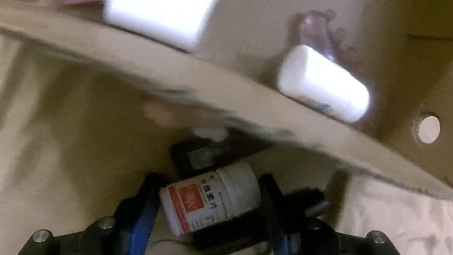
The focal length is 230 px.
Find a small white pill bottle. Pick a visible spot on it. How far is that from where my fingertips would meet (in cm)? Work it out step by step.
Where the fingertips would meet: pixel (209, 178), depth ≈ 13.1 cm
Small white pill bottle: pixel (212, 202), depth ≈ 10.0 cm
Ahead = object depth - fingertip depth = 10.0 - 13.1 = -3.1 cm
Right of the fingertips ≈ 0.1 cm
Down from the fingertips ≈ 0.4 cm
Distance = sqrt(ahead^2 + right^2 + down^2) = sqrt((-3.1)^2 + 0.1^2 + 0.4^2) = 3.1 cm
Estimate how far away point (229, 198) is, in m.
0.102
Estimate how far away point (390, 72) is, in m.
0.139
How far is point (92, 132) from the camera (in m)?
0.116
